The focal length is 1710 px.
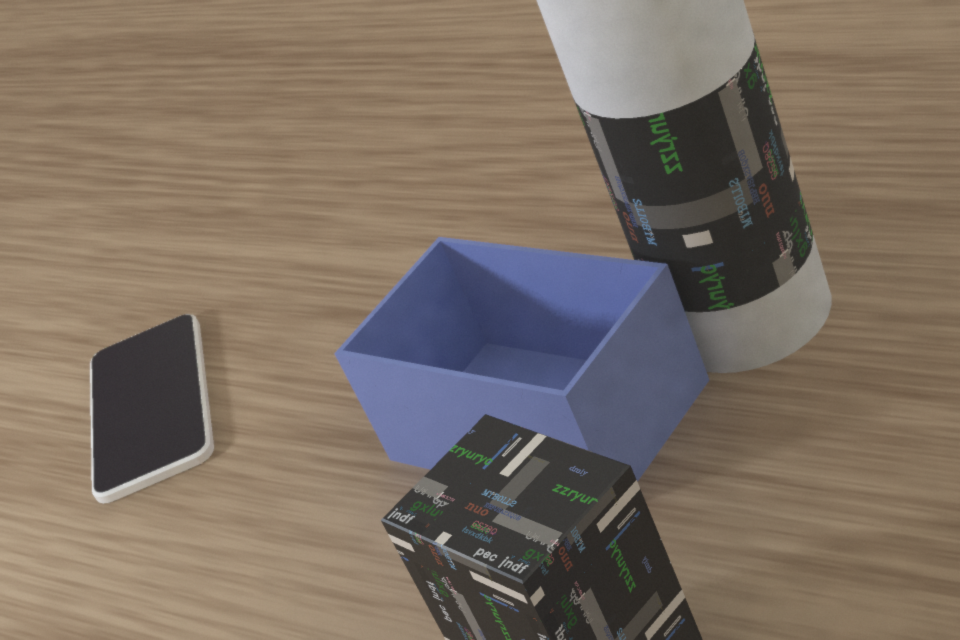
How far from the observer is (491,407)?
0.802 meters

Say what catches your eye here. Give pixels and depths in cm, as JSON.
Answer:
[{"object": "phone", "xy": [149, 409], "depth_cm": 99.5}]

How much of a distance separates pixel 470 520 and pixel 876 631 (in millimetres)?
181

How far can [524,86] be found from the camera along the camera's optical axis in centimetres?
115.7

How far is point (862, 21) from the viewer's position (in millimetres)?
1068

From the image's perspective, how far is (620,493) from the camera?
631 mm

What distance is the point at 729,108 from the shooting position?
0.768 meters

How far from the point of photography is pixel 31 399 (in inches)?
42.00

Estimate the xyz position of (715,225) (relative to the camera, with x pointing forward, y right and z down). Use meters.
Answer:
(0.797, 0.110, -0.044)

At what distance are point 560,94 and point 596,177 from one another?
0.378 feet

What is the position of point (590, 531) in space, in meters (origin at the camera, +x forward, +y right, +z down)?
(0.623, 0.040, 0.077)

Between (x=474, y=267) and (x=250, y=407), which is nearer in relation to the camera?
(x=474, y=267)

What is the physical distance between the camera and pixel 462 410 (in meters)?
0.818

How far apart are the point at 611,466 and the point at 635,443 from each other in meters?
0.176

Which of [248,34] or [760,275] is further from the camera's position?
[248,34]

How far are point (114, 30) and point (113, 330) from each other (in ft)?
1.596

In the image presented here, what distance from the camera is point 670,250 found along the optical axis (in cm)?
81.2

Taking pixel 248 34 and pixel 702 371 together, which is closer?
pixel 702 371
